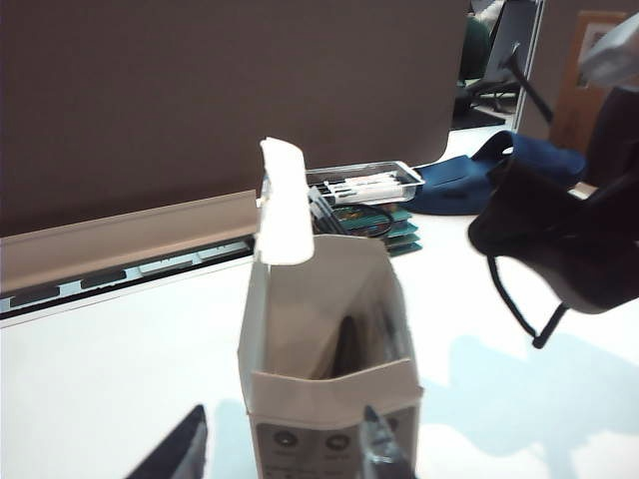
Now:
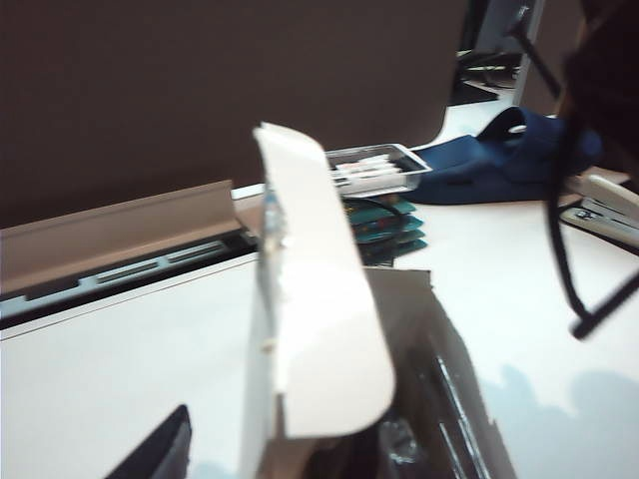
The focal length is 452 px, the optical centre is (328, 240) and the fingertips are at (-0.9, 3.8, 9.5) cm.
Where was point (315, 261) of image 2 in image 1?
[284, 206]
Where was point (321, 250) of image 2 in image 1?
[289, 202]
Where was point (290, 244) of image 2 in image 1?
[272, 197]
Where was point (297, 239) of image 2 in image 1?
[277, 195]
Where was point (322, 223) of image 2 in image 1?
[292, 190]
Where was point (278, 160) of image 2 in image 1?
[271, 158]
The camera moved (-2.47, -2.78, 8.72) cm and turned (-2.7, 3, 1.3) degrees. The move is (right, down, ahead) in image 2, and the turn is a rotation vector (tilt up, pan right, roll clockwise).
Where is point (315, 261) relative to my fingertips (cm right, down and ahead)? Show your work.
Same point in image 1: (284, 206)
Lens distortion: small
Corrected for the turn = (284, 206) rotated by (2.7, -3, -1.3) degrees = (259, 185)
Shift in y = 185 - 261 = -76 px
Pixels from centre = 185 - 240 = -55 px
Depth = (focal length * move down - pixels from centre * move ahead) / shift = (452 * (-2.78) - (-55) * 8.72) / (-76) = (-1256.56 - (-479.6)) / (-76) = -776.96 / (-76) = 10.2 cm
Right of the camera = (x - centre x) * depth / focal length = (315 - 328) * 10.2 / 452 = -0.3 cm
Down from the camera = (y - centre y) * depth / focal length = (261 - 240) * 10.2 / 452 = 0.5 cm
From the fingertips = (right, down, depth) - fingertips = (-0.3, 0.5, 10.2) - (-0.9, 3.8, 9.5) = (0.6, -3.3, 0.7) cm
Is that point where the fingertips would close? no
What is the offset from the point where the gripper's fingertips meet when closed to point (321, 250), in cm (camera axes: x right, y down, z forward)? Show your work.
Same point in image 1: (289, 202)
Lens distortion: small
Corrected for the turn = (289, 202) rotated by (2.7, -3, -1.3) degrees = (264, 181)
Shift in y = 181 - 250 = -69 px
Pixels from centre = 181 - 240 = -59 px
Depth = (focal length * move down - pixels from centre * move ahead) / shift = (452 * (-2.78) - (-59) * 8.72) / (-69) = (-1256.56 - (-514.48)) / (-69) = -742.08 / (-69) = 10.8 cm
Right of the camera = (x - centre x) * depth / focal length = (321 - 328) * 10.8 / 452 = -0.2 cm
Down from the camera = (y - centre y) * depth / focal length = (250 - 240) * 10.8 / 452 = 0.2 cm
From the fingertips = (right, down, depth) - fingertips = (-0.2, 0.2, 10.8) - (-0.9, 3.8, 9.5) = (0.7, -3.6, 1.3) cm
Is that point where the fingertips would close? no
